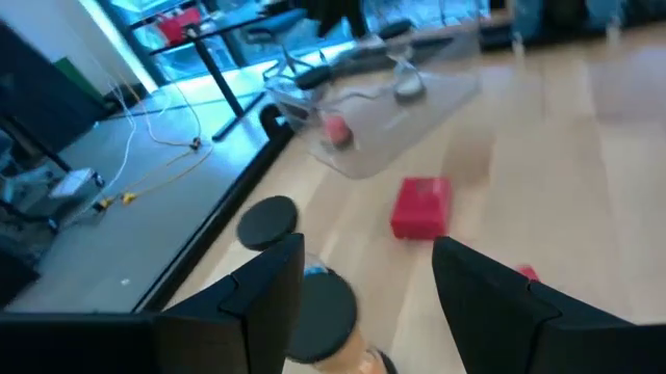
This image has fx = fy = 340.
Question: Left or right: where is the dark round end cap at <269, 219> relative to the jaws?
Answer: Left.

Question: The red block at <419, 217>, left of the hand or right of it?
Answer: Right.

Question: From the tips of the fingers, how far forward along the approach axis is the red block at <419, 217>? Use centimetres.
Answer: 16.4 centimetres.

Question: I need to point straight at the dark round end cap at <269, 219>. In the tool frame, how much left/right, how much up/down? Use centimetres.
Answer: Left 5.7 centimetres; down 4.4 centimetres.

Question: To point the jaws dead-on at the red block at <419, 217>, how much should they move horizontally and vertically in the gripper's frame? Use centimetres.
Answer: Right 6.0 centimetres; down 6.4 centimetres.

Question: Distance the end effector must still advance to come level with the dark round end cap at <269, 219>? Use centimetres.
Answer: 11.7 centimetres.

